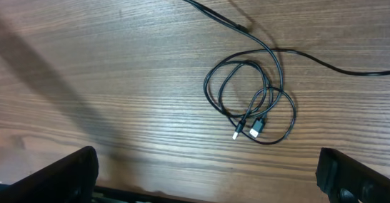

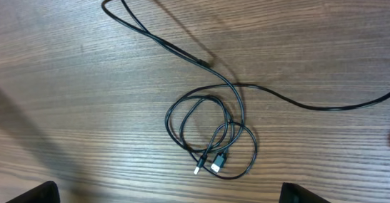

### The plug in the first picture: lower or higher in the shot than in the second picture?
higher

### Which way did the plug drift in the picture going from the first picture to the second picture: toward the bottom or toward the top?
toward the bottom

